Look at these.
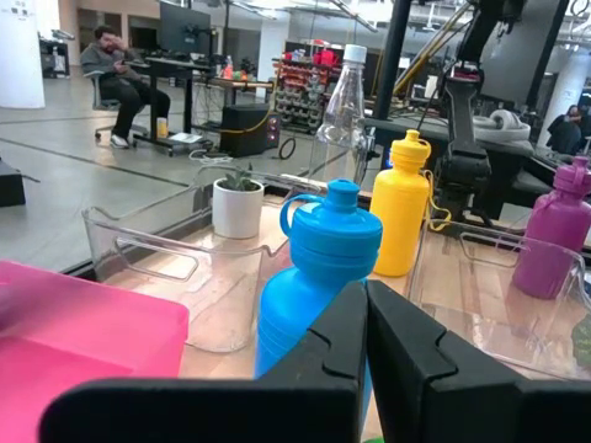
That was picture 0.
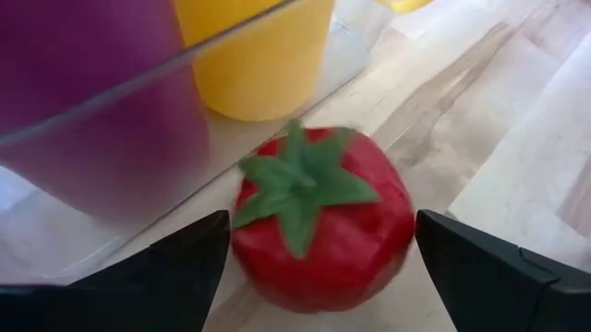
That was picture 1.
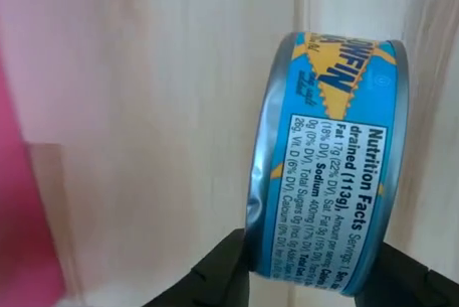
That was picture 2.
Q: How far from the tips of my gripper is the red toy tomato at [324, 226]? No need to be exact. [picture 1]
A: The red toy tomato at [324, 226] lies roughly 0.03 metres from the fingertips.
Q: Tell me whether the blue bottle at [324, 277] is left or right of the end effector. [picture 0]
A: Measured against the claw, the blue bottle at [324, 277] lies left.
